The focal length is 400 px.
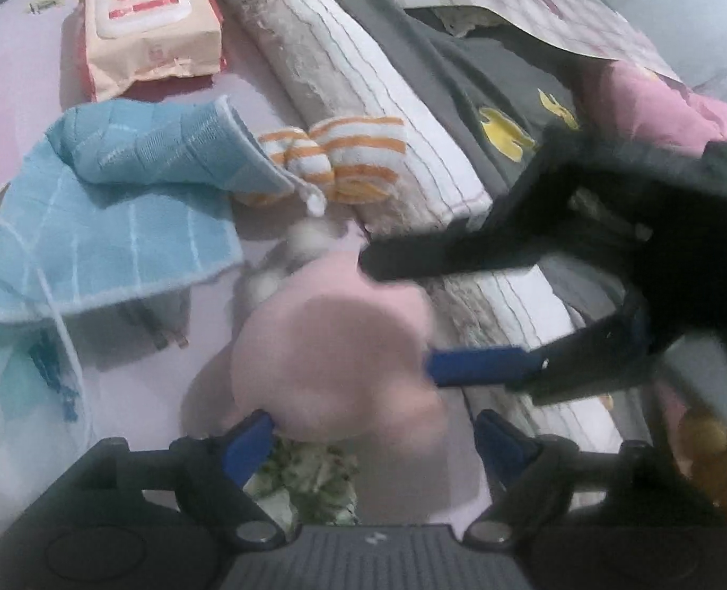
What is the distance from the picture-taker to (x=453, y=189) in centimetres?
25.1

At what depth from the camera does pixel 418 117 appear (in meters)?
0.253

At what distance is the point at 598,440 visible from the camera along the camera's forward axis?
26.3cm

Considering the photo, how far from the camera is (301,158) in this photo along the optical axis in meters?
0.204

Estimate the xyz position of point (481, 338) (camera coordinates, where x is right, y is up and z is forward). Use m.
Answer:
(0.077, -0.028, 0.249)

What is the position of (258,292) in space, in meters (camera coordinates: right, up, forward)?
(-0.064, 0.002, 0.237)

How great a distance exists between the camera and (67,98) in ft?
0.720

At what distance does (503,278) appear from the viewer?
10.03 inches

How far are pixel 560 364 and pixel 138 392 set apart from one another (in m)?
0.217

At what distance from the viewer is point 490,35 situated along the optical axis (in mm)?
373

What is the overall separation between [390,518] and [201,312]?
0.573 feet

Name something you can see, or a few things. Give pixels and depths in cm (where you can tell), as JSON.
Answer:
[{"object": "orange-striped cloth", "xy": [349, 159], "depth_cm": 20.8}, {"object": "grey-and-white plush", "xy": [296, 249], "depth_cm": 25.1}, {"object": "floral cloth", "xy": [307, 472], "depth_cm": 18.8}, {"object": "folded white quilt", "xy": [370, 96], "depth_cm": 24.2}, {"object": "clear plastic bag", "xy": [5, 355]}, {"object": "blue towel", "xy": [121, 217], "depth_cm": 16.1}]

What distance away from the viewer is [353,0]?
274mm

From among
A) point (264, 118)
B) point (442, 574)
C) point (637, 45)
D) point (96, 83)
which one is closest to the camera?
point (442, 574)

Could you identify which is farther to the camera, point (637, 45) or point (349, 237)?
point (637, 45)

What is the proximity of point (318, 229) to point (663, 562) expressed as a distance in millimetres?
251

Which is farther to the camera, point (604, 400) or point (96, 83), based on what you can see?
point (604, 400)

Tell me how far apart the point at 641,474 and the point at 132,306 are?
9.75 inches
